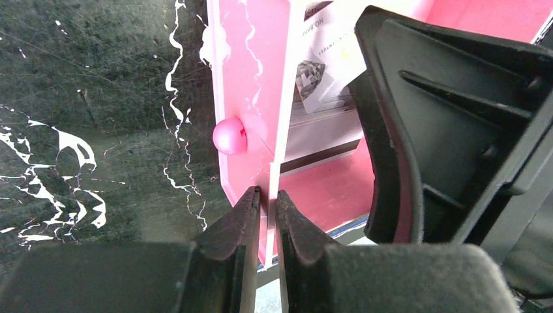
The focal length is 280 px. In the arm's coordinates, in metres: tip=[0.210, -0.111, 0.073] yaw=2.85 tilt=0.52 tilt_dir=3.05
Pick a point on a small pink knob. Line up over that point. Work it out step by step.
Small pink knob: at (229, 135)
Spot straight below the gripper: (223, 130)
Error right in the image ≈ -0.011 m, ignoring height (the point only appears right of the landing spot because of the viewpoint)
Error up in the image ≈ 0.033 m
Image right, in the arm's axes = (cos(yaw), sin(yaw)) = (cos(2.85), sin(2.85)) = (-0.958, 0.287)
Image up, in the arm's axes = (-sin(yaw), cos(yaw)) = (-0.287, -0.958)
Move = error right × image right + error up × image up = -0.011 × (-0.958, 0.287) + 0.033 × (-0.287, -0.958) = (0.001, -0.035) m
Goal = tip + move = (0.210, -0.111) + (0.001, -0.035) = (0.211, -0.146) m
Length of the move = √(0.001² + (-0.035)²) = 0.035 m
Lined up before the move (within 0.02 m)? 0.035 ≥ 0.02, so no
